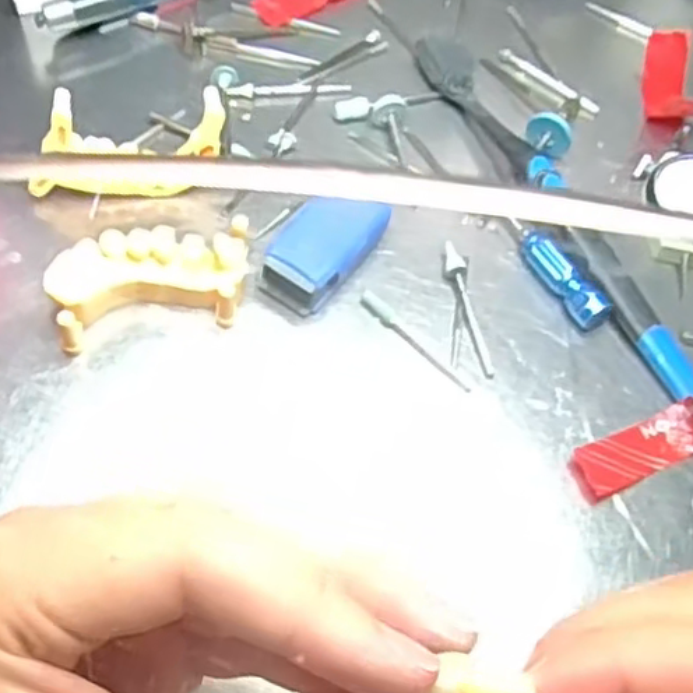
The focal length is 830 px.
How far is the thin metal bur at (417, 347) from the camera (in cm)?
26.1
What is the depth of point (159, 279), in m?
0.246
